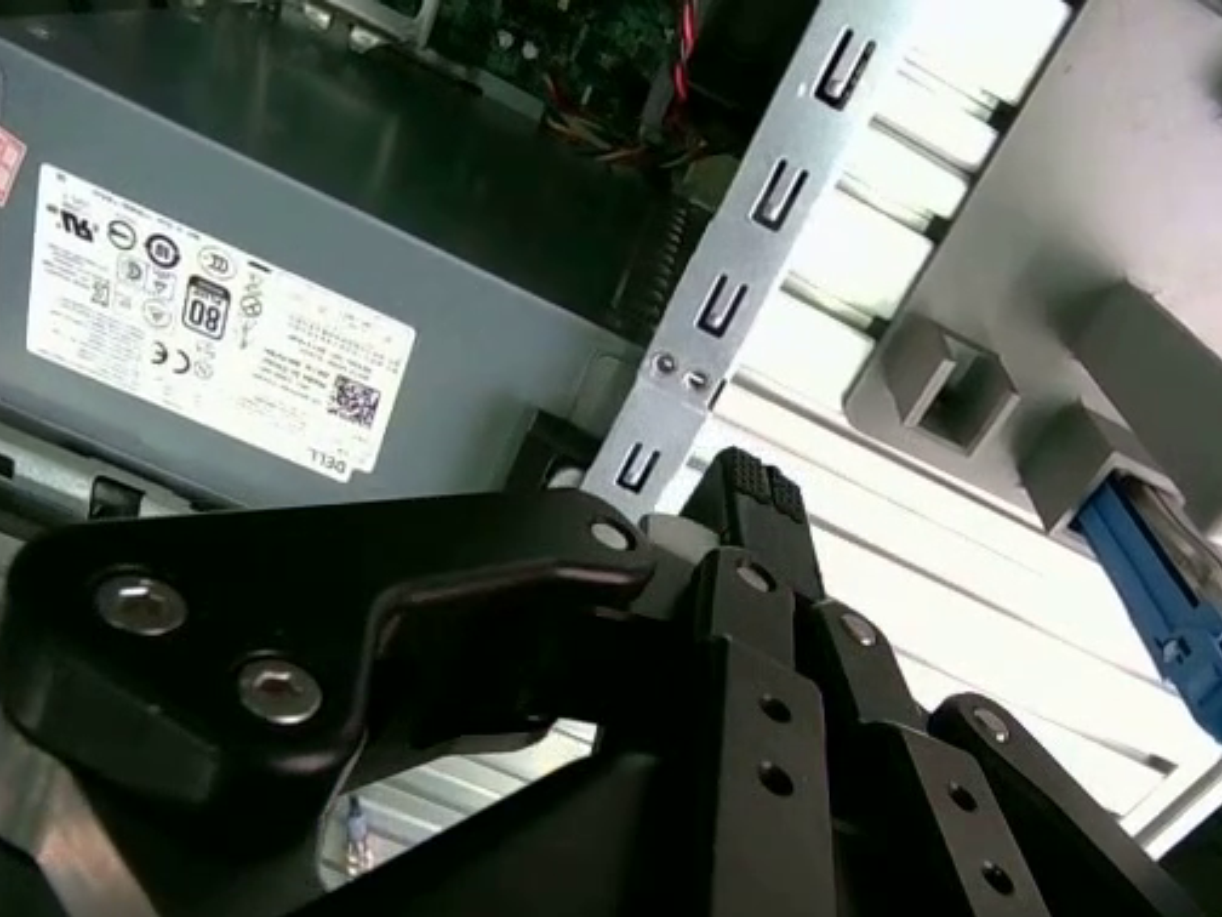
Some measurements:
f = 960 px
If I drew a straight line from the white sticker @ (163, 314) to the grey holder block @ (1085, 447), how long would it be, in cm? 29cm
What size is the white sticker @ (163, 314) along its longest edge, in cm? 8cm
